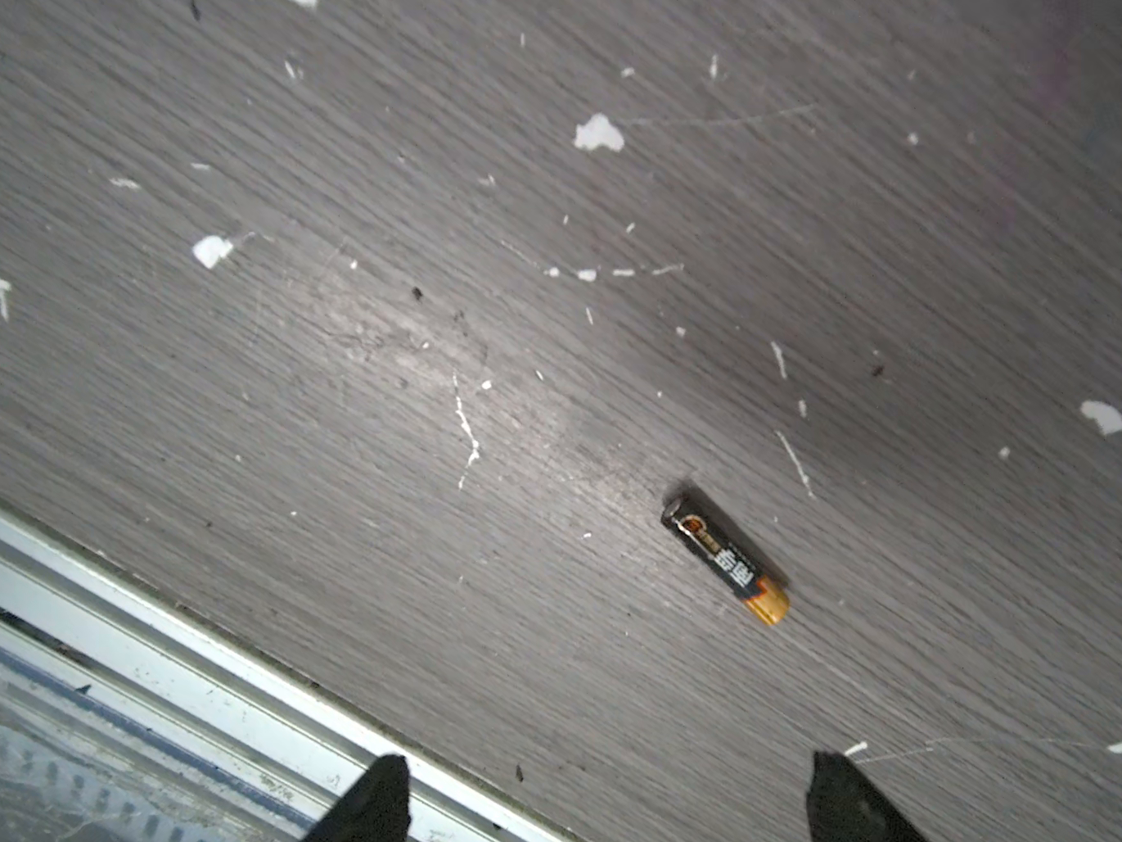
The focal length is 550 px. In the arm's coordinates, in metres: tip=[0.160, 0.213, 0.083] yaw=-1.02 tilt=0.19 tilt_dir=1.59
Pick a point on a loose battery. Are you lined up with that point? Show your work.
Loose battery: pixel (725, 557)
Where the gripper would land: (650, 553)
Offset right in the picture ≈ 0.022 m
Offset up in the picture ≈ 0.005 m
Picture right, in the arm's axes = (cos(yaw), sin(yaw)) = (cos(-1.02), sin(-1.02)) = (0.523, -0.852)
Picture up, in the arm's axes = (-sin(yaw), cos(yaw)) = (0.852, 0.523)
Move = offset right × picture right + offset up × picture up = 0.022 × (0.523, -0.852) + 0.005 × (0.852, 0.523) = (0.016, -0.016) m
New position = tip + move = (0.160, 0.213) + (0.016, -0.016) = (0.176, 0.197) m
Distance to move = √(0.016² + (-0.016)²) = 0.023 m
Lined up (within 0.02 m)? 0.023 ≥ 0.02, so no
